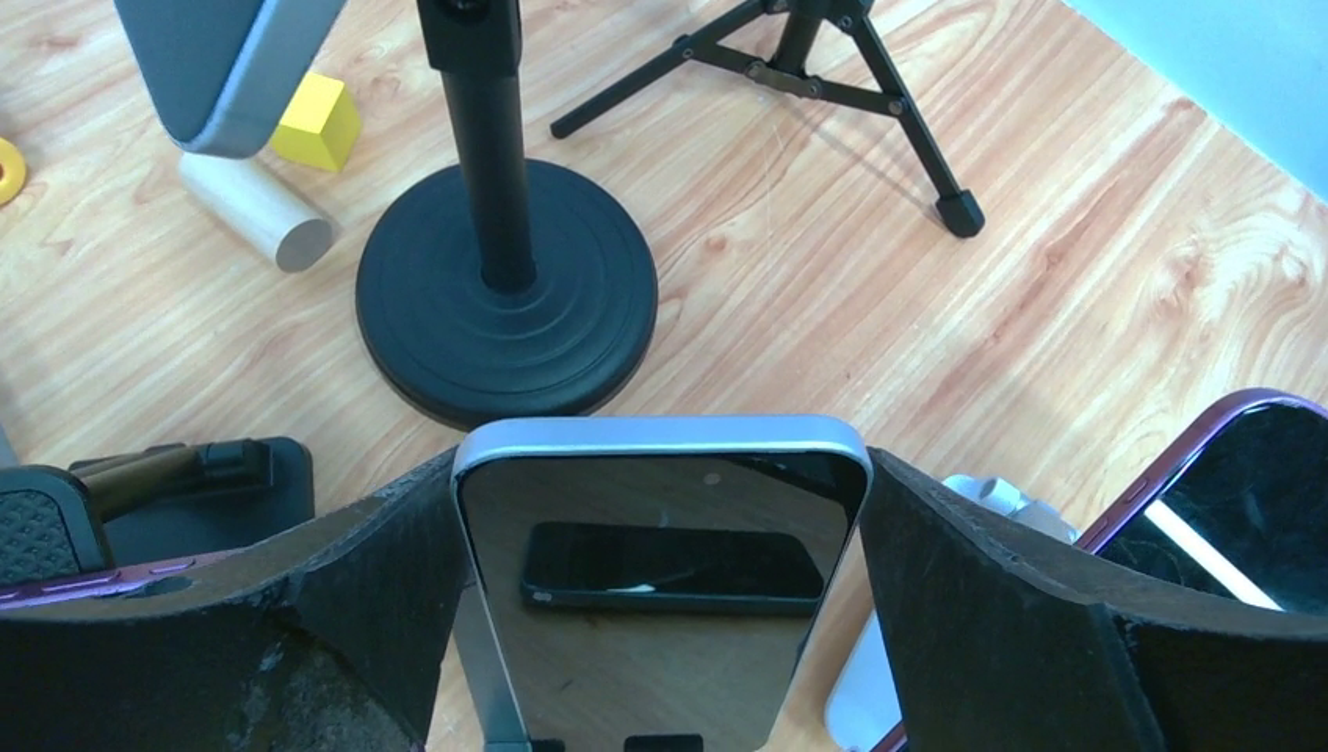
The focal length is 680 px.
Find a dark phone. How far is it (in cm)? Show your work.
Pixel: (624, 567)
Edge pixels: (524, 563), (822, 576)
Size in the image = sqrt((822 - 524)^2 + (576 - 563)^2) = 298 px
True size: about 5.9 cm
Distance = focal length * true size / size in the image = 680 * 5.9 / 298 = 13.5 cm
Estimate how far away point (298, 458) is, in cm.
23.0
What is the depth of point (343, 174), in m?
0.272
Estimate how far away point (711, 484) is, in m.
0.116
